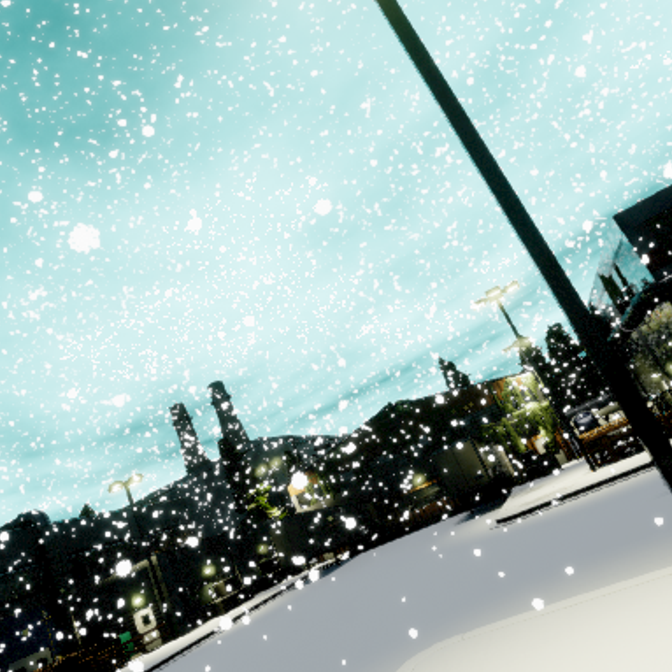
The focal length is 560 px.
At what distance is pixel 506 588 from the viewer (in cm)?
1294

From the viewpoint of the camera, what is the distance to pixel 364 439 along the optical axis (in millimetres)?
51070

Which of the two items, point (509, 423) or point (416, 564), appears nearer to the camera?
point (416, 564)

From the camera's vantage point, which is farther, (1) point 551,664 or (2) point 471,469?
(2) point 471,469

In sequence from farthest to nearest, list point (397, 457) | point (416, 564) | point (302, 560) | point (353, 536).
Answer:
point (397, 457) > point (353, 536) > point (416, 564) > point (302, 560)

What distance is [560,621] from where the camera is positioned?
8.38 m

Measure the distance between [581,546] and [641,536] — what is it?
1.69m

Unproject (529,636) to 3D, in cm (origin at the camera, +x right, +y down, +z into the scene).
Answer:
(279, 445, 831)

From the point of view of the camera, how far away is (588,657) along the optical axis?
6.76 meters

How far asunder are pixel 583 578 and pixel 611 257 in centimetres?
2748

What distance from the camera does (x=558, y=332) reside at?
7900 cm

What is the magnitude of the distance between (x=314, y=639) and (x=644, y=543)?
9.28m

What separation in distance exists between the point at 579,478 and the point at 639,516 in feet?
43.5

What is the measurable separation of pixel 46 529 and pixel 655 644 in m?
37.7

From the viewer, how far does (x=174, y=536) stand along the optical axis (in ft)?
157

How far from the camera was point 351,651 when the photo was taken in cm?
1280

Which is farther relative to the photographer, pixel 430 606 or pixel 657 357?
pixel 657 357

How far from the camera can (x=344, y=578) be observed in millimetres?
29275

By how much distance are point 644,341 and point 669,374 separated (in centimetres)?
257

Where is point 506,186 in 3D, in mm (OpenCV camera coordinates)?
(1661, -1455, 5908)

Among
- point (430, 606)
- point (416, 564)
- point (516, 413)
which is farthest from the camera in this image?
point (516, 413)

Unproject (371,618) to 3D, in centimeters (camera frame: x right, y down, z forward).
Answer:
(93, 816, 1577)

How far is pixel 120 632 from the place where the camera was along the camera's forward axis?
3332cm
